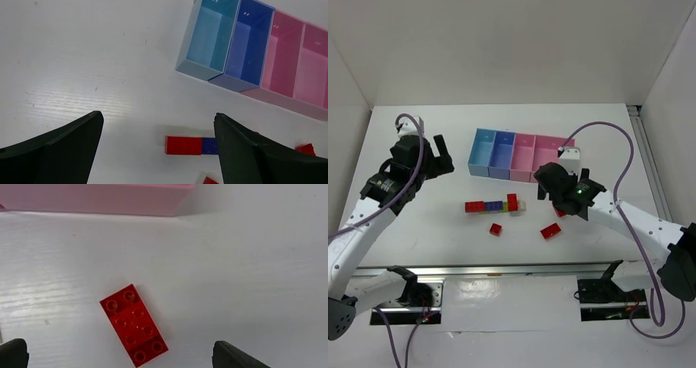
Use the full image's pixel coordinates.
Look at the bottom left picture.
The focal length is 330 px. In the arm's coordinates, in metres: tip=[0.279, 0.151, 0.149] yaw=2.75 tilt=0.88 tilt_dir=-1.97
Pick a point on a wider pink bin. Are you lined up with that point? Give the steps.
Wider pink bin: at (82, 193)
Going straight down, the gripper lands at: (122, 331)
Error right in the image ≈ -0.029 m
Error up in the image ≈ 0.102 m
Image right, in the arm's axes = (cos(yaw), sin(yaw)) = (cos(2.75), sin(2.75)) = (-0.924, 0.382)
Image up, in the arm's axes = (-sin(yaw), cos(yaw)) = (-0.382, -0.924)
Move = error right × image right + error up × image up = -0.029 × (-0.924, 0.382) + 0.102 × (-0.382, -0.924) = (-0.012, -0.105) m
New position = tip + move = (0.279, 0.151) + (-0.012, -0.105) = (0.267, 0.046) m
Distance to move = √((-0.012)² + (-0.105)²) = 0.106 m
Lined up (within 0.02 m)? 0.106 ≥ 0.02, so no
